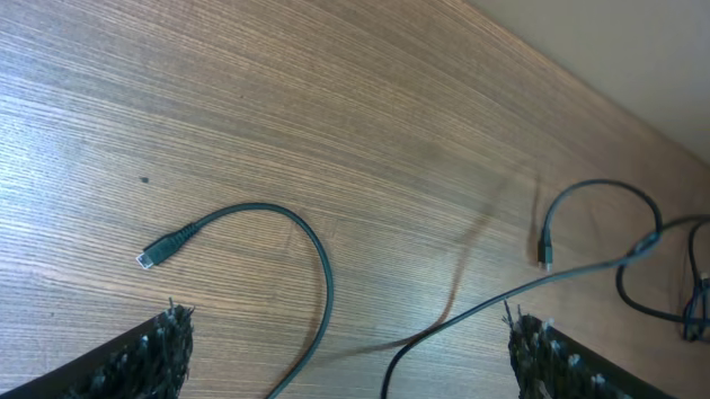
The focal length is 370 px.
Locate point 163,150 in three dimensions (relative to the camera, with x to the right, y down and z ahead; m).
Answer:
(-0.146, -0.037, 0.279)

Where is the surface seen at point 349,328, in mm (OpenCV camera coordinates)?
(-5, 120, 338)

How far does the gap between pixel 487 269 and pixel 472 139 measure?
0.150 metres

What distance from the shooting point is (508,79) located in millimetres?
444

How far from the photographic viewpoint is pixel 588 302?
0.493m

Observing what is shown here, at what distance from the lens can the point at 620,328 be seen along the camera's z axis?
52.2cm

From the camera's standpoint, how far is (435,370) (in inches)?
14.84

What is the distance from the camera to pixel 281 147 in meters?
0.318

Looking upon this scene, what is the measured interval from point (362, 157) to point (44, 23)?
0.255m

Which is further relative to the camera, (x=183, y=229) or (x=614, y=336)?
(x=614, y=336)

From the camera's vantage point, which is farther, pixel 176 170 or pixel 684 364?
pixel 684 364

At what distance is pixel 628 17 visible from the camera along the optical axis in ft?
1.290

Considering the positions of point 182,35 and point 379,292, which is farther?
point 379,292

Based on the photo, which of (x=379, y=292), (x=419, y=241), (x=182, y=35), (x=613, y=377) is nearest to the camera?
(x=613, y=377)

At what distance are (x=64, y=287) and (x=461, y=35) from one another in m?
0.437

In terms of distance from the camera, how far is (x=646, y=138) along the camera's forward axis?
57.4 cm

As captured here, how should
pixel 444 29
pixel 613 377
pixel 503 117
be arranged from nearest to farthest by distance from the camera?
1. pixel 613 377
2. pixel 444 29
3. pixel 503 117

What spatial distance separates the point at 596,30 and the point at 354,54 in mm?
296

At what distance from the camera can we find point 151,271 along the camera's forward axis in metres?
0.271

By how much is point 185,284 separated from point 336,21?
0.268 metres

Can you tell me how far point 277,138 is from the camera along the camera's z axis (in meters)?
0.317

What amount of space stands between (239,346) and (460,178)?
0.276 meters

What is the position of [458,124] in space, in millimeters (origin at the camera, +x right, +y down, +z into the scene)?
(115, -83, 406)
